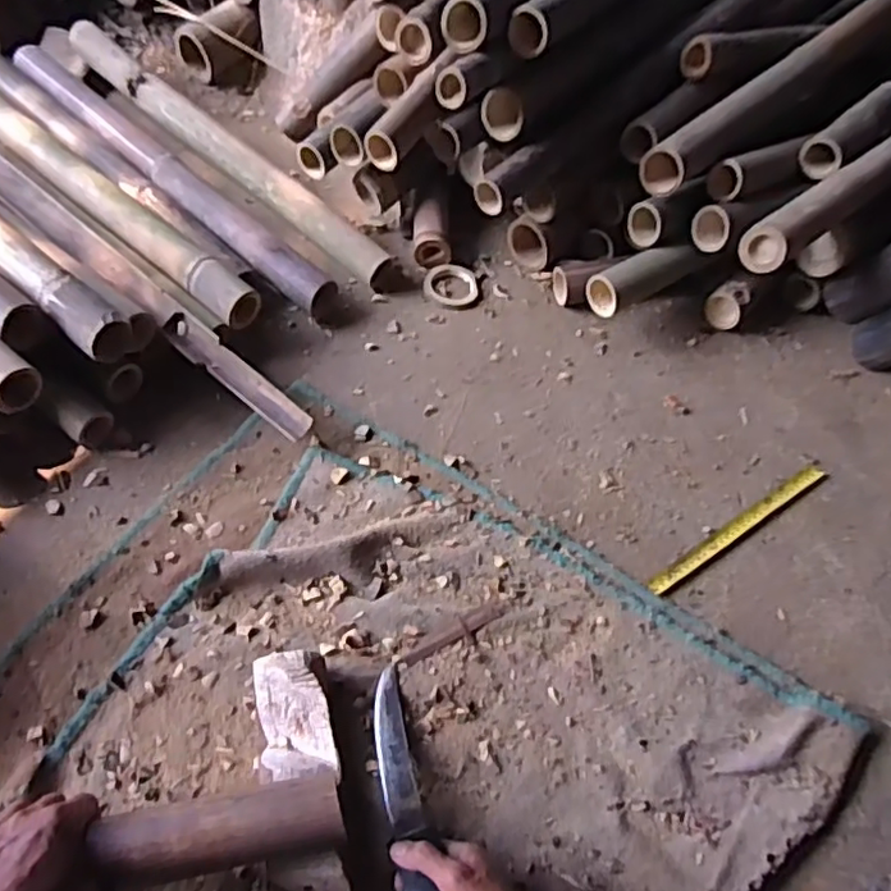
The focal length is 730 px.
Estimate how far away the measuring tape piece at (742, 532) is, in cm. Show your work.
Endpoints: (652, 591), (821, 468)
Real span ≈ 25.3 cm
Apparent span = √((821 − 652)² + (591 − 468)²) = 209 px
Depth = focal length × real span ÷ apparent span = 730 × 25.3 ÷ 209 = 88.4 cm
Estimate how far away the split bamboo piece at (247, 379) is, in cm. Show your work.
Endpoints: (175, 324), (306, 437)
Real span ≈ 20.9 cm
Apparent span = √((306 − 175)² + (437 − 324)²) = 173 px
Depth = focal length × real span ÷ apparent span = 730 × 20.9 ÷ 173 = 88.2 cm
